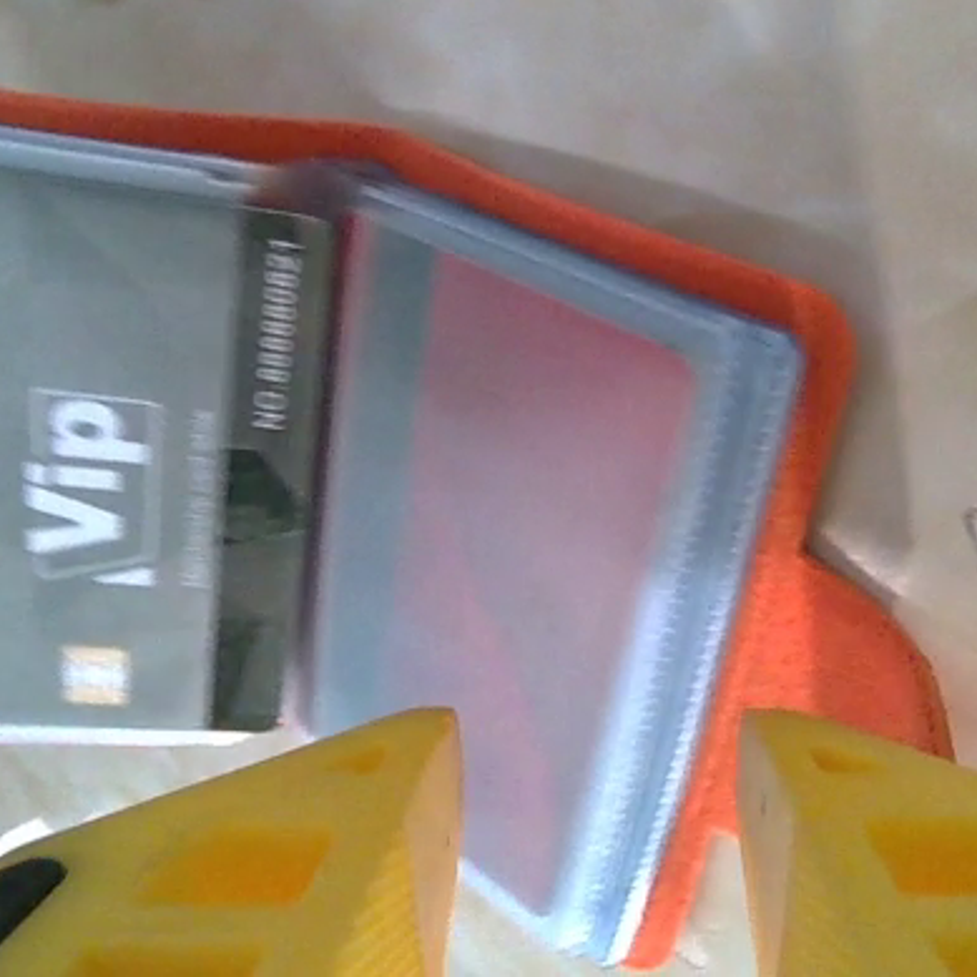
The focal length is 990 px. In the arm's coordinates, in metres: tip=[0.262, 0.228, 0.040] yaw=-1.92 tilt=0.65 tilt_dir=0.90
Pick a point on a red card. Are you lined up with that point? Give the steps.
Red card: at (521, 526)
Where the gripper would land if lowered vertically: (723, 653)
Offset right in the picture ~ -0.024 m
Offset up in the picture ~ 0.011 m
Picture right, in the arm's axes = (cos(yaw), sin(yaw)) = (cos(-1.92), sin(-1.92)) = (-0.342, -0.940)
Picture up, in the arm's axes = (-sin(yaw), cos(yaw)) = (0.940, -0.342)
Move = offset right * picture right + offset up * picture up = -0.024 * (-0.342, -0.940) + 0.011 * (0.940, -0.342) = (0.019, 0.019) m
Goal = tip + move = (0.262, 0.228) + (0.019, 0.019) = (0.281, 0.247) m
Length of the move = sqrt(0.019**2 + 0.019**2) = 0.027 m
Lined up (within 0.02 m)? 0.027 >= 0.02, so no
